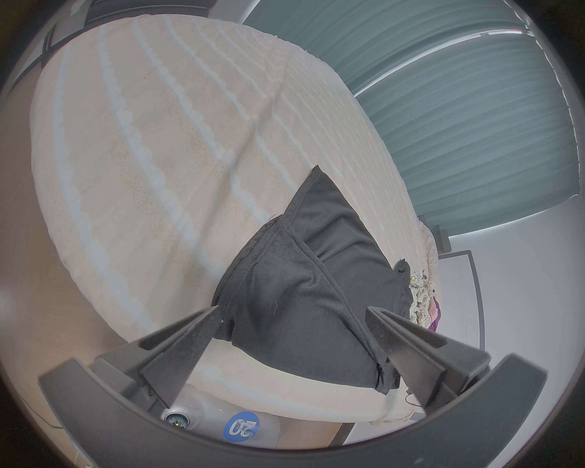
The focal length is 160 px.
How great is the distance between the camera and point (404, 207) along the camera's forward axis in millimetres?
806

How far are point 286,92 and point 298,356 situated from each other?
482mm

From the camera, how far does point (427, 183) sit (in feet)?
4.014

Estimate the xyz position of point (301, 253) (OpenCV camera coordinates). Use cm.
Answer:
(1.2, 2.3, 19.7)

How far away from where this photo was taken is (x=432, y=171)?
112.8cm

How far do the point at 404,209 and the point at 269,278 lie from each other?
95.7 cm

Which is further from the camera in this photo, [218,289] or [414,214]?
[414,214]

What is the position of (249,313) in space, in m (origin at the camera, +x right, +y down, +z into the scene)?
(-0.039, 0.073, 0.135)

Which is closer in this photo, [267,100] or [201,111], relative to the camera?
[201,111]

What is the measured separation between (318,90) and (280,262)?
1.949ft

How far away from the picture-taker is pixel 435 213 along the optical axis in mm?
1360

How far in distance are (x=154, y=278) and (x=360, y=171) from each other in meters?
0.498

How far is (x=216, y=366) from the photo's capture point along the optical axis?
109 millimetres

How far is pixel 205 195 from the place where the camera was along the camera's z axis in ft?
0.446

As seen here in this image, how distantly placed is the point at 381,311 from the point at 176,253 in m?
0.154

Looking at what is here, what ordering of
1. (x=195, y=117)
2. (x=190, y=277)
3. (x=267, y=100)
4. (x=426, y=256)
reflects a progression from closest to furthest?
(x=190, y=277) < (x=195, y=117) < (x=267, y=100) < (x=426, y=256)

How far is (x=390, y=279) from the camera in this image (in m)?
0.388

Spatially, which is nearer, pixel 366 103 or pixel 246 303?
pixel 246 303

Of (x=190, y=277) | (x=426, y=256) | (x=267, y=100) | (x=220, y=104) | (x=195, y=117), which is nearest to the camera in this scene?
(x=190, y=277)

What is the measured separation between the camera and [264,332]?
0.458ft

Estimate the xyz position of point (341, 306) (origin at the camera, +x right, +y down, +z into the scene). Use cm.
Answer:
(7.7, 11.1, 22.6)

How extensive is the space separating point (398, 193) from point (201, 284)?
995 millimetres

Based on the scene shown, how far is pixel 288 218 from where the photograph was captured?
20.0 cm
